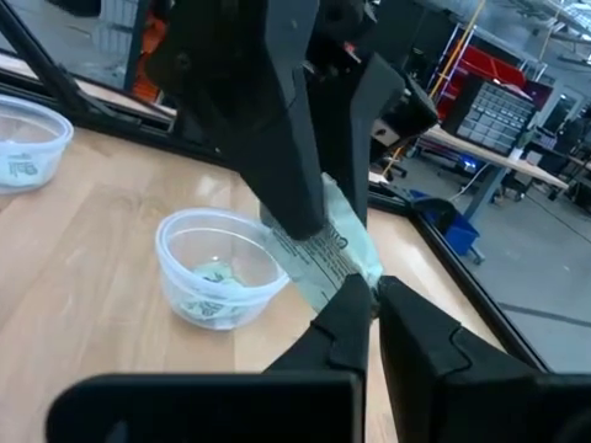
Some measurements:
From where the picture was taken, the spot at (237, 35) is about 12 centimeters away.
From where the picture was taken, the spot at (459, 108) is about 246 centimeters away.
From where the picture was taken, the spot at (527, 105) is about 244 centimeters away.
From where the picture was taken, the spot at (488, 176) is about 288 centimeters away.
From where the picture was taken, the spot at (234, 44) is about 13 centimeters away.
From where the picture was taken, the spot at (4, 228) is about 32 centimeters away.
